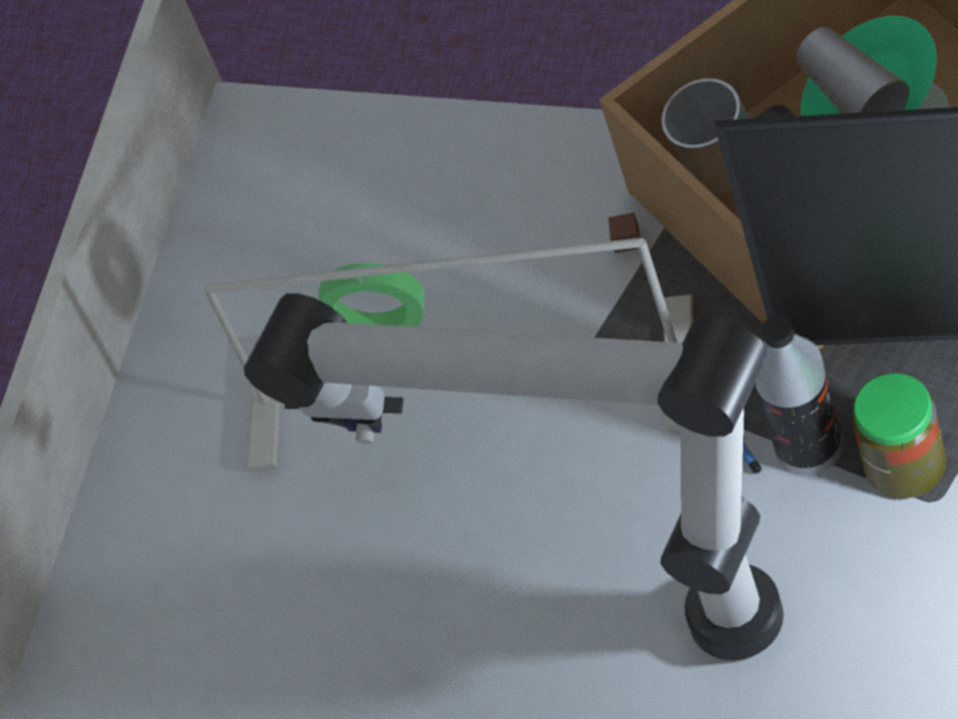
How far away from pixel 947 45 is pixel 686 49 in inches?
12.55

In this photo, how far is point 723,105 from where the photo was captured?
3.775 meters

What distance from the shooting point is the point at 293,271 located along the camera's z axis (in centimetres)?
390.7

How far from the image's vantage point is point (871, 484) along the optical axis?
3599 millimetres

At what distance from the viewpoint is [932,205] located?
337.5cm

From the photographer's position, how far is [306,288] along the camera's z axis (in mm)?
3891

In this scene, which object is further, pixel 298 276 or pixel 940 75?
pixel 940 75

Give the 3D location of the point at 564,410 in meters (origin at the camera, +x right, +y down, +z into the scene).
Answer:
(0.089, 0.054, 3.735)

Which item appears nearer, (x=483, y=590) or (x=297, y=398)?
(x=297, y=398)

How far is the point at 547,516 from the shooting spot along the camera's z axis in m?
3.671

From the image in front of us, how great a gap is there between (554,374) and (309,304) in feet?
0.841

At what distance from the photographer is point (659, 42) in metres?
4.751

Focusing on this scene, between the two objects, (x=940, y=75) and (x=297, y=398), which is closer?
(x=297, y=398)

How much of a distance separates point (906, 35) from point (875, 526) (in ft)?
1.772

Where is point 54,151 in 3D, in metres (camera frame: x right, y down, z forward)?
(-0.577, -0.283, 4.876)

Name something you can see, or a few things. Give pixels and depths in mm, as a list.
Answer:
- jar (898,435): 3494 mm
- cup (850,75): 3674 mm

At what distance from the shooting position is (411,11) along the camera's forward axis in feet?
15.981

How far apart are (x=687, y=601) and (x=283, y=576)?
437 mm
